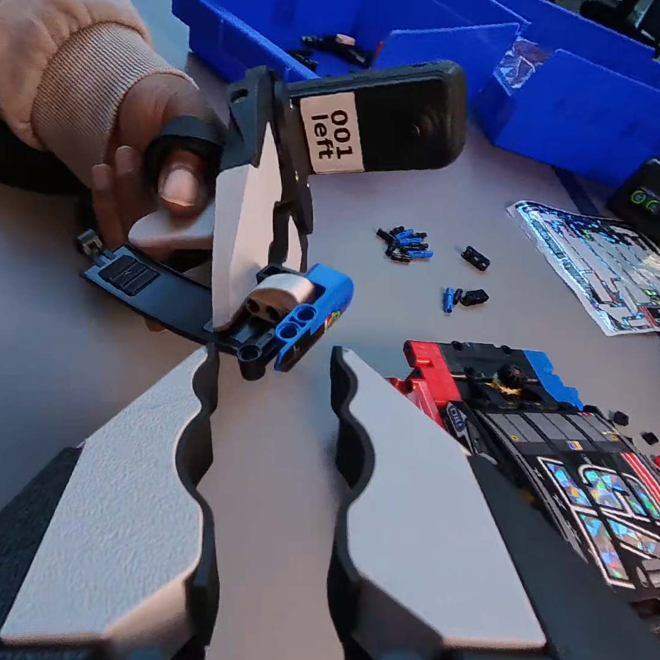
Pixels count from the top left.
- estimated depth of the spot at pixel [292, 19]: 58.2cm.
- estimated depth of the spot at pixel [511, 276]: 43.1cm.
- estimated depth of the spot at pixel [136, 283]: 17.4cm.
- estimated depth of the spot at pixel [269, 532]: 20.0cm.
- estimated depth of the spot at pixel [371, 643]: 6.9cm.
